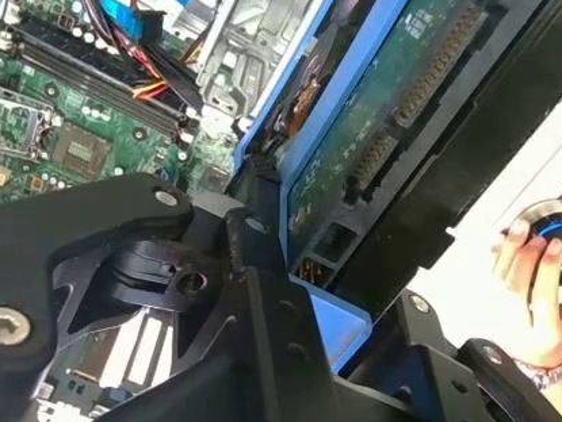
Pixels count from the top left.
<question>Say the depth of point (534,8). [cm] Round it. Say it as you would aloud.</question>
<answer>ten centimetres</answer>
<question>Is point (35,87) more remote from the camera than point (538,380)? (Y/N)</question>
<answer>N</answer>
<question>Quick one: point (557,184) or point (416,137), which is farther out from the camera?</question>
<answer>point (557,184)</answer>
